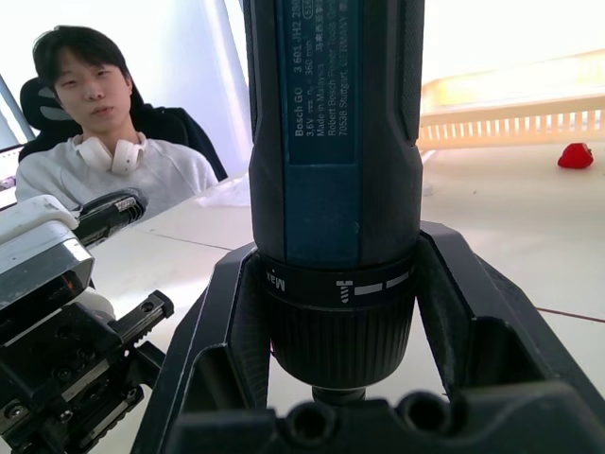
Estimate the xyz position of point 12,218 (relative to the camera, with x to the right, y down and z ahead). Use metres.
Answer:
(-0.085, -0.002, 0.106)

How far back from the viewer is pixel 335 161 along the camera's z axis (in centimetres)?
6.7

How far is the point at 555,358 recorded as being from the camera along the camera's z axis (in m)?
0.057

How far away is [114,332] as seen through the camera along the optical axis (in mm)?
150

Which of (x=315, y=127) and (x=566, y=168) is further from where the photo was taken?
(x=566, y=168)

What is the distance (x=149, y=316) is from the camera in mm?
167

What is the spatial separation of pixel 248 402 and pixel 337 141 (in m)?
0.049

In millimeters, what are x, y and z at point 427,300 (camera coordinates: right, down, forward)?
(26, 16, 78)

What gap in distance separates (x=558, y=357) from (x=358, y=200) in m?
0.041

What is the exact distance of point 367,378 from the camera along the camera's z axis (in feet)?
0.277

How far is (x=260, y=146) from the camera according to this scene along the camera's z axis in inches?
2.80

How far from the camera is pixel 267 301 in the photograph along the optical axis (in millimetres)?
84

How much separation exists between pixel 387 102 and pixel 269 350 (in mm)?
60

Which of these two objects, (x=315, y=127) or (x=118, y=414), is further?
(x=118, y=414)

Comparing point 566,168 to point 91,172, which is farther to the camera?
point 91,172

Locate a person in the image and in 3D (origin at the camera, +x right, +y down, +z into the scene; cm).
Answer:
(103, 132), at (-46.2, -21.4, 84.5)

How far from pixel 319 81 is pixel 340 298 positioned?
0.041 m

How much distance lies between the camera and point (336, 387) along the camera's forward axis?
0.277ft
